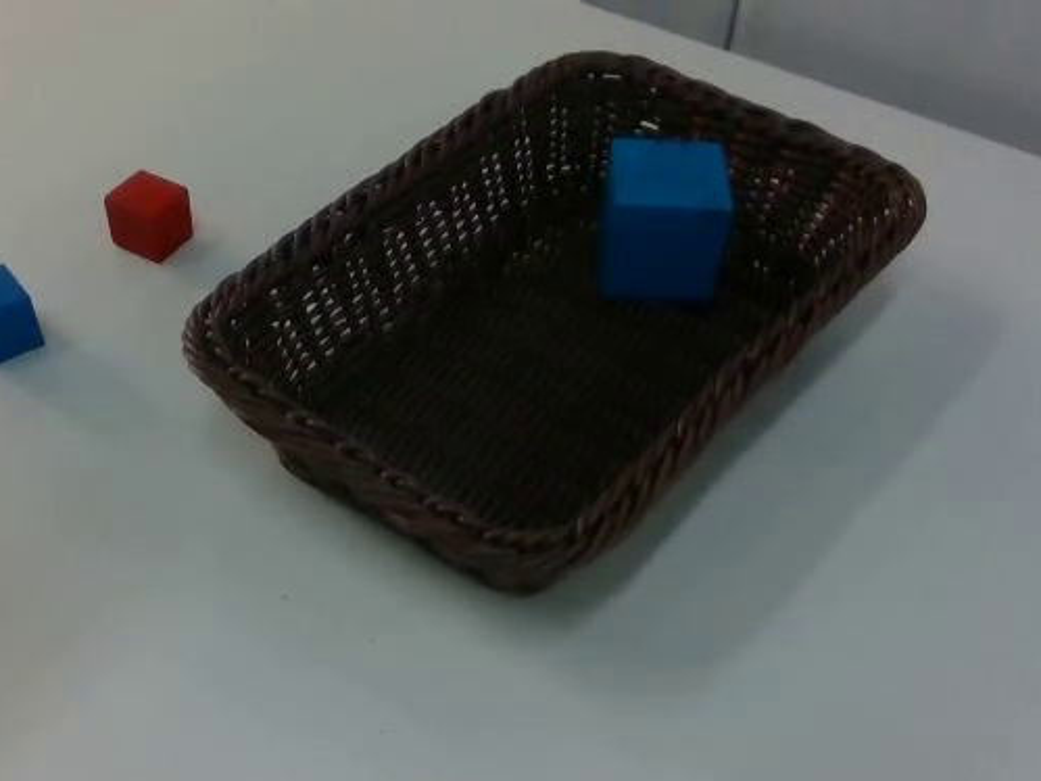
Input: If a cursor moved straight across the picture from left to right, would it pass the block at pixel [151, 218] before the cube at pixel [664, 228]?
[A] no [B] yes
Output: [B]
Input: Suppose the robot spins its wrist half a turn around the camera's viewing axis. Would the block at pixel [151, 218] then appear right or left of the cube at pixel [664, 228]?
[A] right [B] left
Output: [A]
